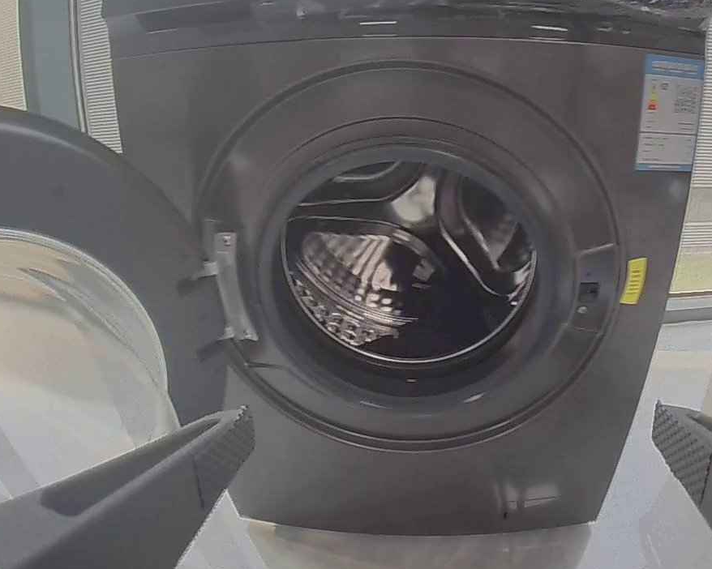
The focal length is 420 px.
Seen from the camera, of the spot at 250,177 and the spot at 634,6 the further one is the spot at 250,177.
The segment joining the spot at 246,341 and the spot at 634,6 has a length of 21.0 inches.
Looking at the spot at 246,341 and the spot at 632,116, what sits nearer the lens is the spot at 632,116.
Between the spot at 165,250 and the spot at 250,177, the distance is 4.1 inches.
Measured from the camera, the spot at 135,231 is 13.9 inches away.
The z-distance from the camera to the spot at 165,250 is 15.0 inches.
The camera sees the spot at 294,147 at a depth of 15.1 inches.
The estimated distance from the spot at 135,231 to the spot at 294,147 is 6.4 inches.
